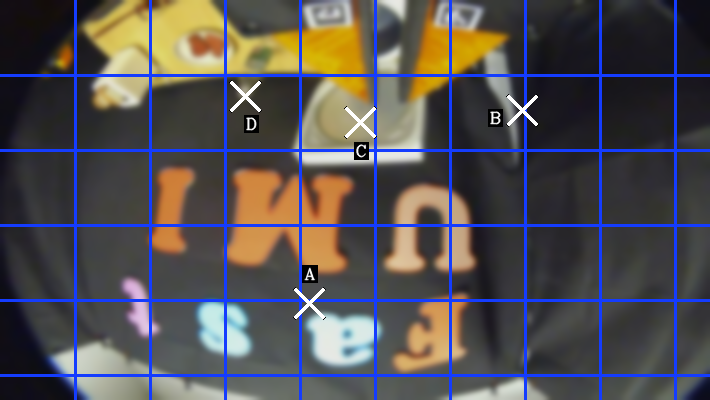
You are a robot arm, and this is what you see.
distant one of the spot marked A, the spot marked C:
The spot marked A.
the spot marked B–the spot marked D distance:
0.95 m.
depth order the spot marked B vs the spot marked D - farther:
The spot marked B.
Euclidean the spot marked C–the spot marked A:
0.59 m.
